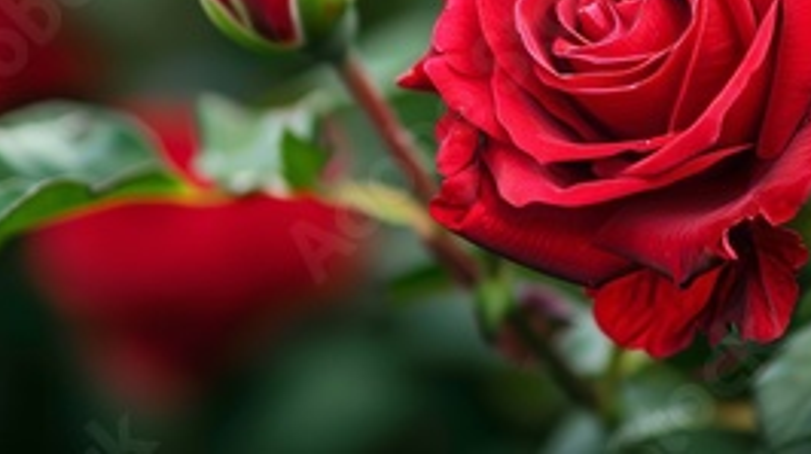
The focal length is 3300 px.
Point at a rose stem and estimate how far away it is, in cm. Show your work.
Location: (440, 239)
Edges: (336, 62), (599, 415)
Span in the image = √((599 - 336)² + (415 - 62)²) = 440 px
True span ≈ 8.2 cm
Depth = focal length × true span / span in the image = 3300 × 8.2 / 440 = 61.5 cm
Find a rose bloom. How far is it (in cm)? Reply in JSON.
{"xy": [660, 74], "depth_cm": 52.3}
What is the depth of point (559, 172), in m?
0.526
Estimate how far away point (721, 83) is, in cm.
52.5
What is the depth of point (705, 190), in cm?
52.5
